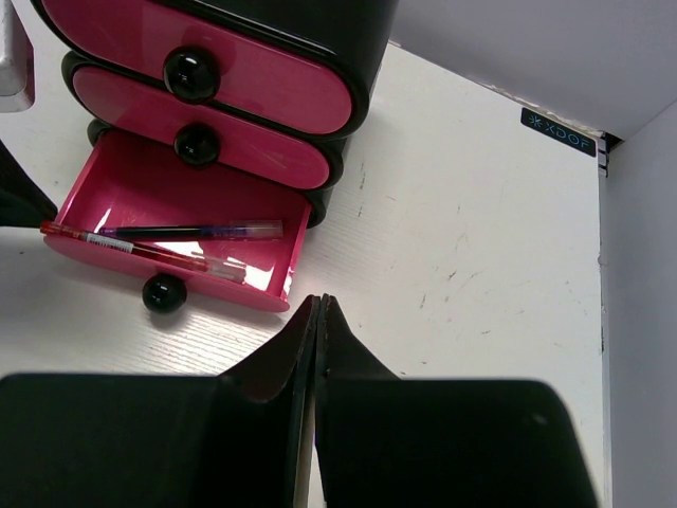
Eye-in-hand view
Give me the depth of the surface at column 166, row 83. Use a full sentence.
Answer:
Along the camera's viewing axis, the surface at column 166, row 83 is 22.3 centimeters out.
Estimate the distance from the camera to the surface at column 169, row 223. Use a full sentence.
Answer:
The surface at column 169, row 223 appears at a camera distance of 33.9 centimeters.
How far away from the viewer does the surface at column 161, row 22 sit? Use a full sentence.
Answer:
The photo places the surface at column 161, row 22 at a depth of 21.7 centimeters.
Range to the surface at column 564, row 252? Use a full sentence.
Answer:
The camera sees the surface at column 564, row 252 at a depth of 44.6 centimeters.
